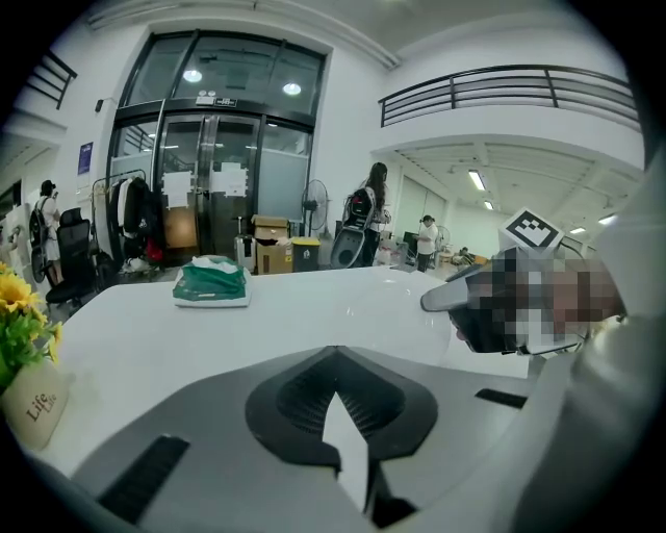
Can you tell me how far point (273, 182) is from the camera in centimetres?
240.8

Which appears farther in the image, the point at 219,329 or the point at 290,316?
the point at 290,316

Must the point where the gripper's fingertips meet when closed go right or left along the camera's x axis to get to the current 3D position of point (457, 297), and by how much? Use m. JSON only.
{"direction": "right", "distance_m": 0.134}

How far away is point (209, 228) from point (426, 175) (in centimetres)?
537.0

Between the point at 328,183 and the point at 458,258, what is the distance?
4797 mm

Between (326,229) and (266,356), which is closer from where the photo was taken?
(266,356)

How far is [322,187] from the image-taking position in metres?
2.527

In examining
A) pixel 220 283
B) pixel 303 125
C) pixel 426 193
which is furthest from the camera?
pixel 426 193

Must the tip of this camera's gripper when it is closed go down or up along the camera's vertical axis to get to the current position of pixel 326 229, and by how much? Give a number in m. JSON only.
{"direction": "up", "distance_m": 0.787}

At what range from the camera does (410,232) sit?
395.0 centimetres

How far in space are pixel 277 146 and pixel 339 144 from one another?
1.098 m

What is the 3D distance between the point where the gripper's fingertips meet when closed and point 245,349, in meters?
0.177

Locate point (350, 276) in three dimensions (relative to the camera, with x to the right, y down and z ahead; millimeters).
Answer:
(63, 23, 528)

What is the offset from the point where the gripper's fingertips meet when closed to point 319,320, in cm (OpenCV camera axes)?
(-3.0, 4.4, 18.2)

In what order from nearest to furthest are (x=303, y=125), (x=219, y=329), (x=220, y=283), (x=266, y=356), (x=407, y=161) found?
(x=266, y=356), (x=219, y=329), (x=220, y=283), (x=303, y=125), (x=407, y=161)

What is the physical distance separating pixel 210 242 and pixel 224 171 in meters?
1.155

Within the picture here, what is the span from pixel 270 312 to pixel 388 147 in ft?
11.329

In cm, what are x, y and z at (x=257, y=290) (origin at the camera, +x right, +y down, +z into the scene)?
(-18.2, 5.3, 36.4)

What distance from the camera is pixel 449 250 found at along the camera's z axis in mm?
5031

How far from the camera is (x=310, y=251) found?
2.150 m

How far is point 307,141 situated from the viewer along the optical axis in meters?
2.406

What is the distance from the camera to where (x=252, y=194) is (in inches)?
89.50

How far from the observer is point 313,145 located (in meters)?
2.356

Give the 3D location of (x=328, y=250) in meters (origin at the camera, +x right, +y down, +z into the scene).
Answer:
(-0.057, -0.351, 2.845)

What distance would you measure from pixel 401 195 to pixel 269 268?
12.093 ft

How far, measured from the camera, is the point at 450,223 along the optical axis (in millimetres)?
4889

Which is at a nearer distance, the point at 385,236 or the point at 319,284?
the point at 319,284
